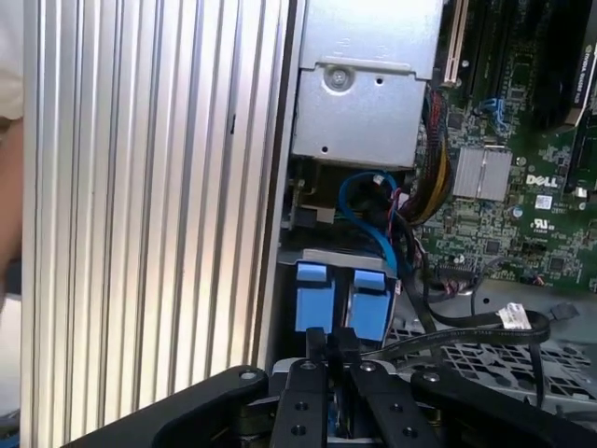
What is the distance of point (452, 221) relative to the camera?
0.327 metres

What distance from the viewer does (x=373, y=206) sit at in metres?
0.268

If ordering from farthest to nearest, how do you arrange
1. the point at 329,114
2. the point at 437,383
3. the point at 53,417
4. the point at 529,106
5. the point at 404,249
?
the point at 53,417 > the point at 529,106 > the point at 404,249 > the point at 329,114 > the point at 437,383

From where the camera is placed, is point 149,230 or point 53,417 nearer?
point 149,230

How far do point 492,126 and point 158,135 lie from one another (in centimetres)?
31.0

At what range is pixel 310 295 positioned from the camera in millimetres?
209

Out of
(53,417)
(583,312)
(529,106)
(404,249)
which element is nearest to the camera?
(404,249)

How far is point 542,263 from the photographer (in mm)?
327

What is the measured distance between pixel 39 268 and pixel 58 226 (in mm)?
56

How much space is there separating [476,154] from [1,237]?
56.3 cm

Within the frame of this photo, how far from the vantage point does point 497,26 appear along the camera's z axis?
301 millimetres

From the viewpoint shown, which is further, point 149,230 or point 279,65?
point 149,230

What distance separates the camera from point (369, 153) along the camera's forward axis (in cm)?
18.7

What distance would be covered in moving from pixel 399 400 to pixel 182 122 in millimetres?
340

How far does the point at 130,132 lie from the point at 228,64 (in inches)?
4.71

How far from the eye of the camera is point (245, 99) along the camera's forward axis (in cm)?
35.7

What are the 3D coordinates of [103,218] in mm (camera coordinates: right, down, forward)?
(-205, -10, 382)

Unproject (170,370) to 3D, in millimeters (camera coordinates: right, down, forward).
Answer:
(-142, 156, 403)

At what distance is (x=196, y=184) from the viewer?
371 mm

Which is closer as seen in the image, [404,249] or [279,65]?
[404,249]

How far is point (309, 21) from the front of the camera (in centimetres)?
17.9

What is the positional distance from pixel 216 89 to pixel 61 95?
0.537 feet

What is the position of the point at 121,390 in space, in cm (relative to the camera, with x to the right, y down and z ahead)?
(-19.8, 18.1, 40.8)
